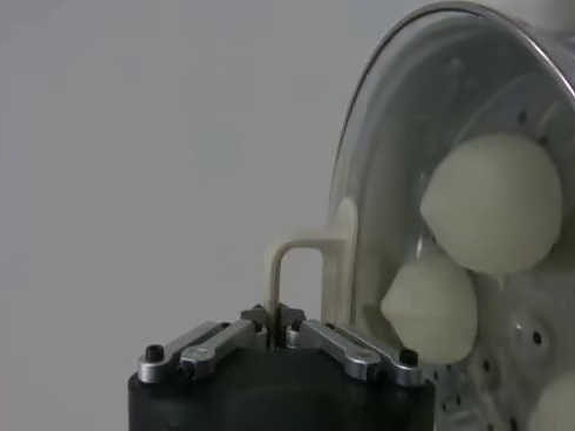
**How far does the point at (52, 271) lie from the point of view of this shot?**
0.436 m

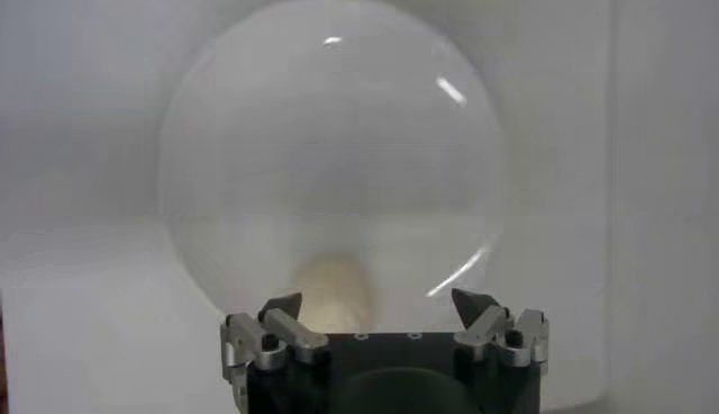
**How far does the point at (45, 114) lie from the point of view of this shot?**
0.294 m

